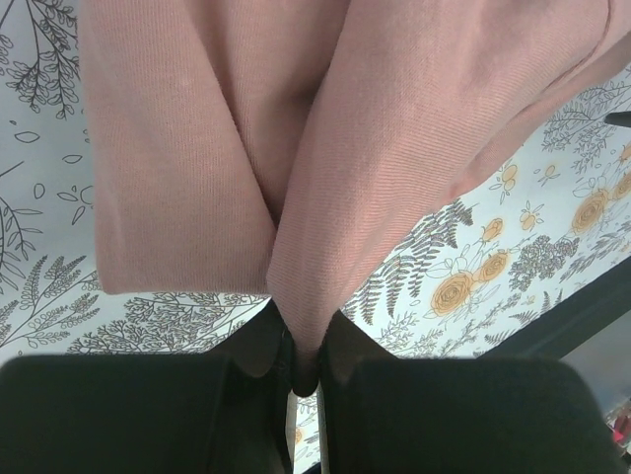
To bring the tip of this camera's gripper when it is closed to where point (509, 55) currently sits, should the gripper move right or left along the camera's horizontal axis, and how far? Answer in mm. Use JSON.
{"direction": "right", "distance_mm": 78}

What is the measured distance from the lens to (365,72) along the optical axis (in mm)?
117

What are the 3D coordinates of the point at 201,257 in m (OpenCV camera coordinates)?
(-0.034, 0.005, 0.125)

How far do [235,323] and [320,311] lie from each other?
0.410 ft

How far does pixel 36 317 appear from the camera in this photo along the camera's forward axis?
0.558 ft

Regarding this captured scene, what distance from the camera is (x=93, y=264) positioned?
169 mm

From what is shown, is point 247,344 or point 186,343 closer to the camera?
point 247,344

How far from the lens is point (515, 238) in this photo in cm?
29.7

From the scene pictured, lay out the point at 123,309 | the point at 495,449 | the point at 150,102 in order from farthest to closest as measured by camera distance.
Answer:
the point at 123,309 → the point at 150,102 → the point at 495,449

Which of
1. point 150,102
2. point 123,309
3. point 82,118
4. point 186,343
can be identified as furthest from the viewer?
point 186,343

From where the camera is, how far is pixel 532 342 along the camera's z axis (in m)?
0.408

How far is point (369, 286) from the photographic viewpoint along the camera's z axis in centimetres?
25.3

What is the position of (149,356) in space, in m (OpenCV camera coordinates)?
(-0.014, 0.010, 0.034)

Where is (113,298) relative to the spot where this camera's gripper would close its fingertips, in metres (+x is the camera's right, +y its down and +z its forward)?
(-0.090, 0.009, 0.032)

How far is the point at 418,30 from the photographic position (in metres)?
0.119

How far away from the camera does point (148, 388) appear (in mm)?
32

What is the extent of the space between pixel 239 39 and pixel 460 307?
10.62 inches

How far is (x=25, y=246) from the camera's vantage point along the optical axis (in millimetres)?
154

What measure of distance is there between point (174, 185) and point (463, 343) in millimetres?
311

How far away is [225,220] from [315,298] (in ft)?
0.126

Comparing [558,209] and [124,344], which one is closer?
[124,344]

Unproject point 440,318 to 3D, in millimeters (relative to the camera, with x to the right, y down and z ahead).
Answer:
(106, 62, 308)

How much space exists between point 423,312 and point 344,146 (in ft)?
0.695

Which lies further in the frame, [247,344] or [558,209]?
[558,209]

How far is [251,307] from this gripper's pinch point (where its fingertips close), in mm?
80

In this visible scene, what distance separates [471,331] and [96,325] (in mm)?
295

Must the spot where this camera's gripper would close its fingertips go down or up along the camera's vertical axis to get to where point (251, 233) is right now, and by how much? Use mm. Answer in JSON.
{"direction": "up", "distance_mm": 20}
